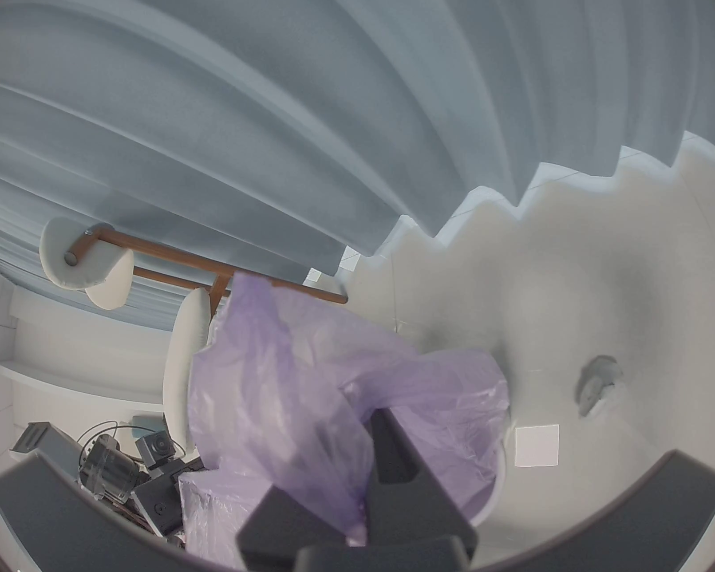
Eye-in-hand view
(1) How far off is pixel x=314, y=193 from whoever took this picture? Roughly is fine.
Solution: Pixel x=314, y=193 sits about 46 centimeters away.
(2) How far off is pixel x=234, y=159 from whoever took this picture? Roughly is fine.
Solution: Pixel x=234, y=159 sits about 34 centimeters away.
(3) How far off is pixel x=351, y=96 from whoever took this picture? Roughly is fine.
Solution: Pixel x=351, y=96 sits about 26 centimeters away.
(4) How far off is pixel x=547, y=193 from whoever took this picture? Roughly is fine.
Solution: Pixel x=547, y=193 sits about 39 centimeters away.
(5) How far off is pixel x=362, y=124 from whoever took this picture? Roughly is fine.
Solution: Pixel x=362, y=124 sits about 30 centimeters away.
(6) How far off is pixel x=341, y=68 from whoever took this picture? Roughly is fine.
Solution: Pixel x=341, y=68 sits about 22 centimeters away.
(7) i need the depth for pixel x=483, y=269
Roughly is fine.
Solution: Roughly 48 centimeters.
